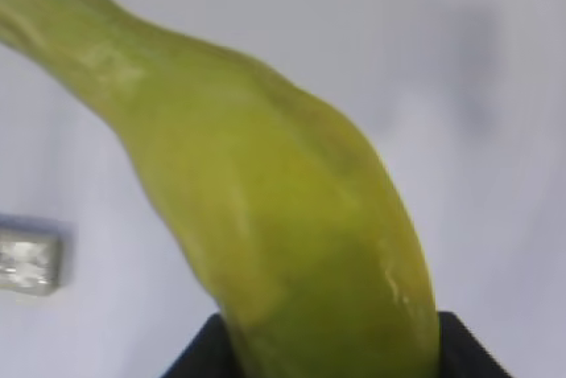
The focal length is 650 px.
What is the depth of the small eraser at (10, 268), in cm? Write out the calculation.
Actual size ≈ 2.5 cm
Opposite edges: (7, 290), (16, 230)
Size in pixels = sqrt((16 - 7)^2 + (290 - 230)^2) = 61 px
Distance = focal length * actual size / size in pixels = 650 * 2.5 / 61 = 26.6 cm
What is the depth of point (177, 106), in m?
0.09
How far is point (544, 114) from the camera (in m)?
0.24
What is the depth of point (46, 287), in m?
0.26
